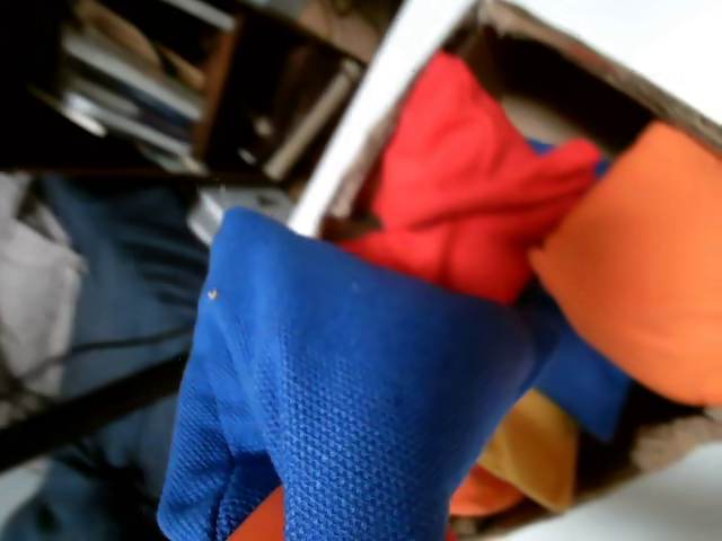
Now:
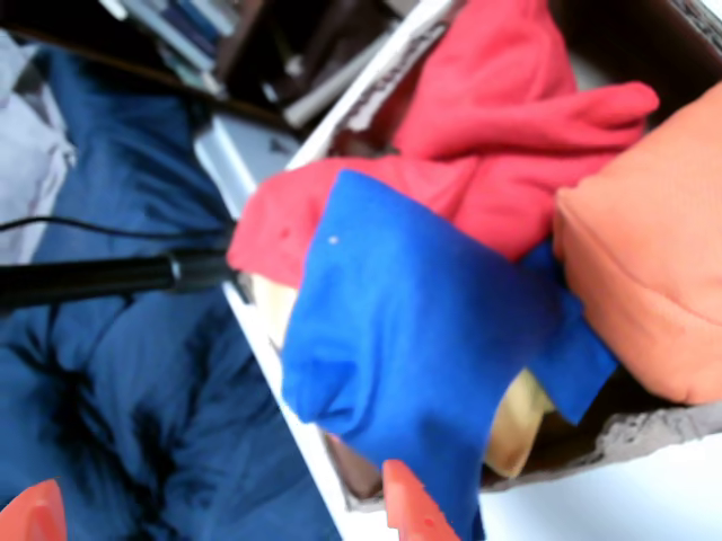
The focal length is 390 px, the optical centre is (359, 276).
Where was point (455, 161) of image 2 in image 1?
[432, 229]
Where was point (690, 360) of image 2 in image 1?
[689, 376]
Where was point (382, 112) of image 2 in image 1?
[359, 197]
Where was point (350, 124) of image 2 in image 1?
[333, 212]
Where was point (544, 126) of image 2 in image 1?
[502, 194]
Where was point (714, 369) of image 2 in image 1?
[712, 380]
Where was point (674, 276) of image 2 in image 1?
[650, 314]
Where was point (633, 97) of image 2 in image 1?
[575, 157]
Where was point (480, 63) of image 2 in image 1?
[432, 149]
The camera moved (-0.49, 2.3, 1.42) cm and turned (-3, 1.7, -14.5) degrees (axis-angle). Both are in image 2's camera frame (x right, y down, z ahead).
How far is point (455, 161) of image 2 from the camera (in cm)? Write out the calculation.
In image 1: (432, 229)
Lens distortion: small
With the camera's turn undone = (432, 229) rotated by (3, -1.7, 14.5) degrees = (433, 227)
Parallax in y = 227 - 161 = 66 px
Pixels from centre = 227 - 276 = -49 px
Depth = (focal length × move down - pixels from centre × move ahead) / parallax = (390 × 2.3 - (-49) × 1.42) / 66 = (897 - (-69.58)) / 66 = 966.58 / 66 = 14.6 cm
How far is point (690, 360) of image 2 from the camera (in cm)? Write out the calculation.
In image 1: (689, 376)
Lens distortion: small
With the camera's turn undone = (689, 376) rotated by (3, -1.7, 14.5) degrees = (633, 427)
Parallax in y = 427 - 360 = 67 px
Pixels from centre = 427 - 276 = 151 px
Depth = (focal length × move down - pixels from centre × move ahead) / parallax = (390 × 2.3 - 151 × 1.42) / 67 = (897 - 214.42) / 67 = 682.58 / 67 = 10.2 cm
